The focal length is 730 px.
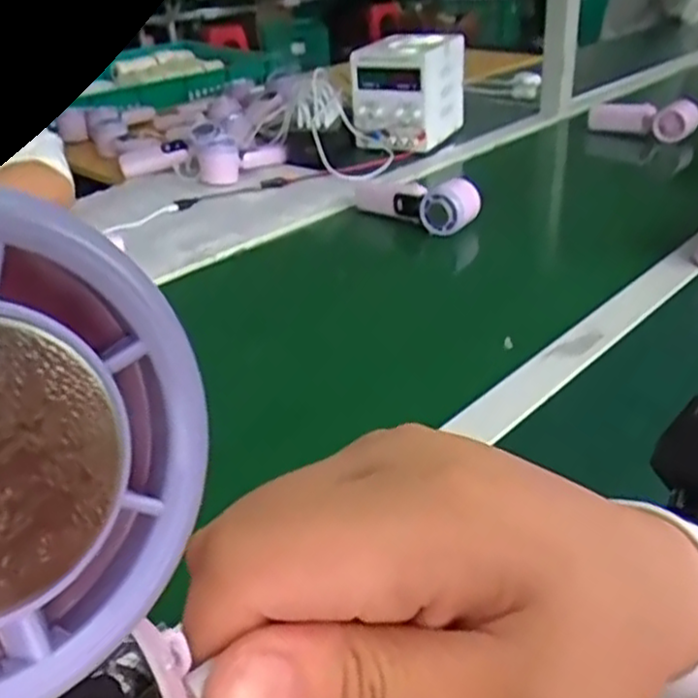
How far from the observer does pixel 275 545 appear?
0.395 feet

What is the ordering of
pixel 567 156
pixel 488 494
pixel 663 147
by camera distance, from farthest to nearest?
pixel 567 156
pixel 663 147
pixel 488 494

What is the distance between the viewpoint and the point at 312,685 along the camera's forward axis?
11.7cm

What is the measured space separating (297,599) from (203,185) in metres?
1.038

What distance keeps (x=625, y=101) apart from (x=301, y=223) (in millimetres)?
689

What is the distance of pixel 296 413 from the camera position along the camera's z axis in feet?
3.709

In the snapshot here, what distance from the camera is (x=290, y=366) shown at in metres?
1.093

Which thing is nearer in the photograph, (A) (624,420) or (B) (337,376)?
(A) (624,420)

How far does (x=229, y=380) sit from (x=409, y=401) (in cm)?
28.0

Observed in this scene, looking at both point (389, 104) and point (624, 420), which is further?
point (389, 104)

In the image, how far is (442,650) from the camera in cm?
12.4

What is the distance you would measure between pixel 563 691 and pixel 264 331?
0.971m

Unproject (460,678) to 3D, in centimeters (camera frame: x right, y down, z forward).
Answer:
(1.8, 5.5, 12.0)

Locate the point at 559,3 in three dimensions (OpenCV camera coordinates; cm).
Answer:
(41.8, -68.6, 143.9)

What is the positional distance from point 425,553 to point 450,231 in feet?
2.611

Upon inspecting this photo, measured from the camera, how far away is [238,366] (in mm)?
1095

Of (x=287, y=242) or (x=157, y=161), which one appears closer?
(x=287, y=242)

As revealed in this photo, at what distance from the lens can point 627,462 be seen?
764mm

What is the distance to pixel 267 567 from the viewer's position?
4.68 inches

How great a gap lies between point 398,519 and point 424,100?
3.757ft

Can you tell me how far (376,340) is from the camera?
1.027 meters

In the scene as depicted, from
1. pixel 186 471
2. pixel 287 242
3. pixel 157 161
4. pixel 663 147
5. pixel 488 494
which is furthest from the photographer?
pixel 663 147

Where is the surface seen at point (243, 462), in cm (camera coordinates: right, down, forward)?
(-16.9, 18.3, 116.7)
